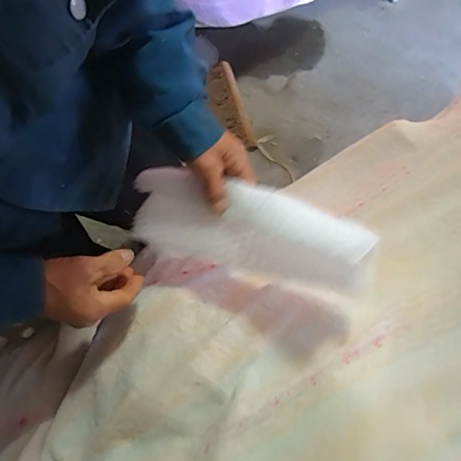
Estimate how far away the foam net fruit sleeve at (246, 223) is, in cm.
49.6
